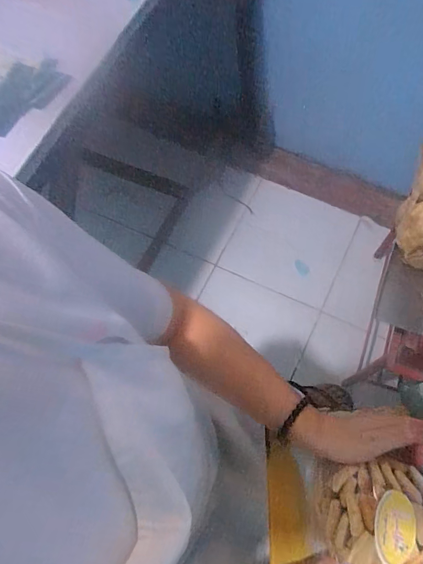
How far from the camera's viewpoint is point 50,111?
656 millimetres

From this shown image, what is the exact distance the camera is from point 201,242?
1354mm

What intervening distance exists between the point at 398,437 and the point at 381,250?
111.7cm

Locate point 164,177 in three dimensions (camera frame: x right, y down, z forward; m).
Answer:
(-0.143, -0.329, 1.295)

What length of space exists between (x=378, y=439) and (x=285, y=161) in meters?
1.300

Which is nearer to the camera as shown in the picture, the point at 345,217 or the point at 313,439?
the point at 313,439

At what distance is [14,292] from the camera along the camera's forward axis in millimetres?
238

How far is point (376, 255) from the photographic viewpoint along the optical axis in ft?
4.345

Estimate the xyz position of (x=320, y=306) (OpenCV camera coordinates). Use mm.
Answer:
(380, 89, 1256)

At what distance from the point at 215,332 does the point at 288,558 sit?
26.7 cm

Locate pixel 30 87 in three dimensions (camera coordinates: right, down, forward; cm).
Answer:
(-26.5, -28.6, 64.2)

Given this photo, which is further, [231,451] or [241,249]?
[241,249]

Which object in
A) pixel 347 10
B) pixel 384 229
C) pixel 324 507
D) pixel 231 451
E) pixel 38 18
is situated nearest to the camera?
pixel 324 507

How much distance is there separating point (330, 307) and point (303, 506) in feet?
3.174

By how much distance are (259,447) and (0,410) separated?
0.448m

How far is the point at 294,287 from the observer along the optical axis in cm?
129.4

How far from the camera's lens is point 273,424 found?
1.266 feet

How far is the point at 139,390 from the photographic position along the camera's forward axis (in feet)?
0.914

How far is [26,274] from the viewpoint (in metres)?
0.245

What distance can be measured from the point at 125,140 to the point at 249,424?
3.311 ft

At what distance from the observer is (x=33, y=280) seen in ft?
0.814

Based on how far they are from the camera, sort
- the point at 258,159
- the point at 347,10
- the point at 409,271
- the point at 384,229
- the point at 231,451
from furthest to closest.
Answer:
the point at 258,159 → the point at 384,229 → the point at 347,10 → the point at 409,271 → the point at 231,451

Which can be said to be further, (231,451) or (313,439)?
(231,451)
